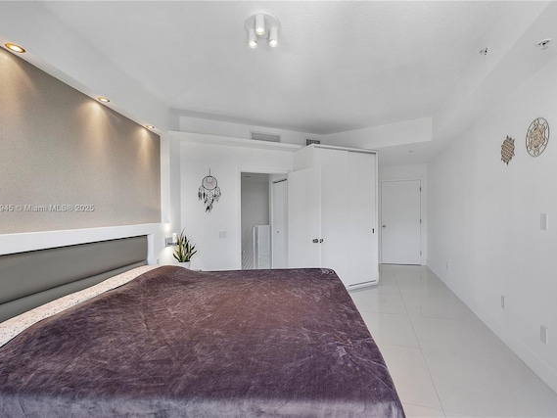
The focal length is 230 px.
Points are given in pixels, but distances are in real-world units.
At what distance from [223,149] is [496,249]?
3.44 meters

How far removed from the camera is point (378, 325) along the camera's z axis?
248 cm

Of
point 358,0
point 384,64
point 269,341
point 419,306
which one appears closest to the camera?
point 269,341

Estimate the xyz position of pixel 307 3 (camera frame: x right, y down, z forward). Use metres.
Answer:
(0.19, -1.28, 1.46)

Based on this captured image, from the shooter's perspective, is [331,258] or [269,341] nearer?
[269,341]

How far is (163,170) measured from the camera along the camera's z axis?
2931 mm

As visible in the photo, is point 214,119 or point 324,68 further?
point 214,119

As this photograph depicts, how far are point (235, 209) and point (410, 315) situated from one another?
264 cm

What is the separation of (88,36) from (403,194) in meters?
5.32

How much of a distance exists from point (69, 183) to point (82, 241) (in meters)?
0.42

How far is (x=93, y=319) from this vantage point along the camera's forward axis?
48.0 inches

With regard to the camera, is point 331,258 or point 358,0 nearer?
point 358,0

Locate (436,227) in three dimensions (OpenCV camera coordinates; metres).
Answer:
(2.85, 0.34, 4.17)

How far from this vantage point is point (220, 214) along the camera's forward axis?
3.46 m

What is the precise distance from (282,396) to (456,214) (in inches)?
140

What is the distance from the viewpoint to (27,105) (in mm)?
1436

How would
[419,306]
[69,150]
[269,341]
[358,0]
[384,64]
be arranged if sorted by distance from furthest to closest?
[419,306], [384,64], [69,150], [358,0], [269,341]

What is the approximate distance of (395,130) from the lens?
3.52 m

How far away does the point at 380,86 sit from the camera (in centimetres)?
248

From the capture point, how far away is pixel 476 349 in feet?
6.66

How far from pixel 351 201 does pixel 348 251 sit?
77 centimetres

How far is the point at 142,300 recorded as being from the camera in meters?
1.53

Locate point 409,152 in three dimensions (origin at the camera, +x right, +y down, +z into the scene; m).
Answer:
(2.21, -0.96, 3.90)
